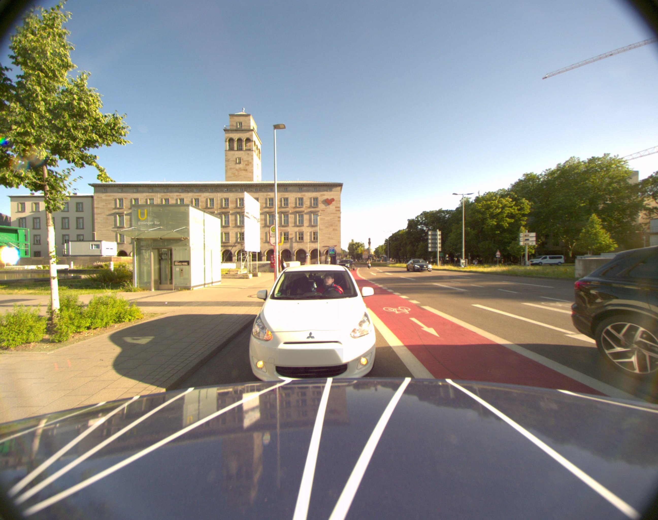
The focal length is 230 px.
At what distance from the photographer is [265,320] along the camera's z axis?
3098 mm

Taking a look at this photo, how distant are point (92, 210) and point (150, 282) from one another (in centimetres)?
7107

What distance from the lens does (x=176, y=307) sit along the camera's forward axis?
780 centimetres

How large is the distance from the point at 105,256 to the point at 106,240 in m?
17.5

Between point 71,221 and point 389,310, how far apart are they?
8504cm

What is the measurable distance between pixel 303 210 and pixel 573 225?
5939 cm

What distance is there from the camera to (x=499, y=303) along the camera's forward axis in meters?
8.07

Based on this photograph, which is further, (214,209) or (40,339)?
(214,209)

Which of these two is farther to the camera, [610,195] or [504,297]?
[610,195]

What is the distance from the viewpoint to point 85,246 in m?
44.2

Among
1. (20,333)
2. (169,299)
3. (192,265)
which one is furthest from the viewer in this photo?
(192,265)

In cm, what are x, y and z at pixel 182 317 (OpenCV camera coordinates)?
(-423, 157, 660)

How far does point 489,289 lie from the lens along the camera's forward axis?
11.1 metres

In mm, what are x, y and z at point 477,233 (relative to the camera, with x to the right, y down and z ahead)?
(37870, -7434, 59259)

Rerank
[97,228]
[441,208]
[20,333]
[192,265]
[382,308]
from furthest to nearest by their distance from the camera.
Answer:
[441,208] > [97,228] > [192,265] > [382,308] > [20,333]

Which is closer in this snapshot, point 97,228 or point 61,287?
point 61,287

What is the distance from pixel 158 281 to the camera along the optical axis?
11716mm

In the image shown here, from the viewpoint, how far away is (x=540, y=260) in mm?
44321

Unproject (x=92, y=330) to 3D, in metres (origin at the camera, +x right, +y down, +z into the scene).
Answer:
(-4.99, 1.43, 4.85)

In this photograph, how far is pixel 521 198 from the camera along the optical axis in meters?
53.0

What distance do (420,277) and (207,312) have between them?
648 inches

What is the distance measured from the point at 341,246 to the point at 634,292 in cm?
5351

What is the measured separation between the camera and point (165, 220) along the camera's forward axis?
1123 cm
